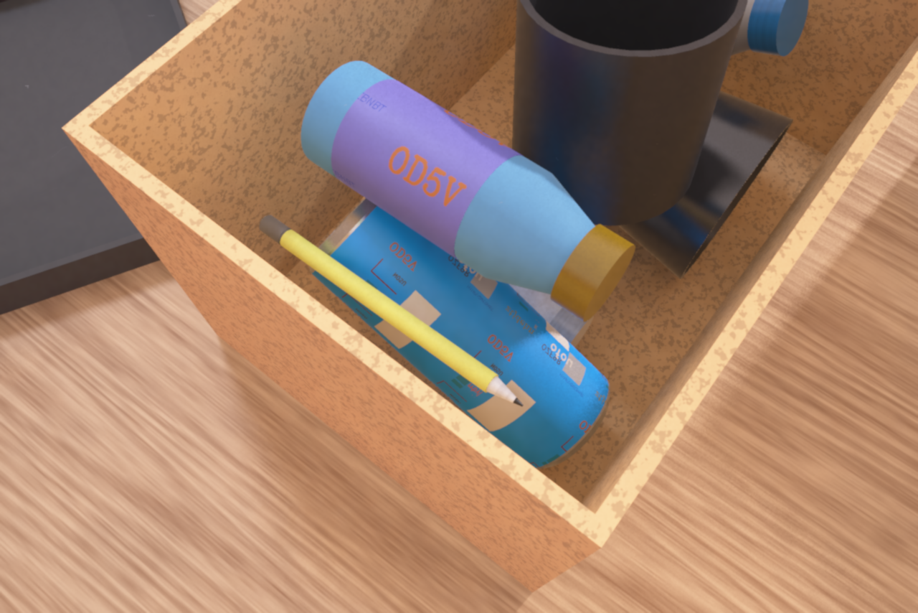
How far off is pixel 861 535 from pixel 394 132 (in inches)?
11.11

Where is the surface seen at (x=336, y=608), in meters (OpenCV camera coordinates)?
(-0.054, 0.134, 0.336)

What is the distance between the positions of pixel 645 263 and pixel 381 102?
0.198 meters

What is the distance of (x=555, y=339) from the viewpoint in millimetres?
316

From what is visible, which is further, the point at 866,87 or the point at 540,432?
the point at 866,87

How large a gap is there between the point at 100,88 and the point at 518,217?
32.7cm

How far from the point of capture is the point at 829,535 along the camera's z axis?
0.351m

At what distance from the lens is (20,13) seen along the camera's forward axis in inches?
18.56

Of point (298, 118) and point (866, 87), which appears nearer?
point (298, 118)

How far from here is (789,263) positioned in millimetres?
217

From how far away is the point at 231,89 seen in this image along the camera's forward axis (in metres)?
0.278

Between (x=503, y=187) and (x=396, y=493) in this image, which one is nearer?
(x=503, y=187)

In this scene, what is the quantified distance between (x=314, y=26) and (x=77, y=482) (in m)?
0.237

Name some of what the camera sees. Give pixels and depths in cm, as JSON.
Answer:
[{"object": "bottle", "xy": [461, 189], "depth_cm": 24.6}]

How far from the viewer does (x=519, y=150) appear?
307 mm

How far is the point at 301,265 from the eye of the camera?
40.2cm

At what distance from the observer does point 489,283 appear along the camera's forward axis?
30.5 centimetres

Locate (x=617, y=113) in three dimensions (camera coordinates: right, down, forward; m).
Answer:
(0.054, -0.066, 0.259)
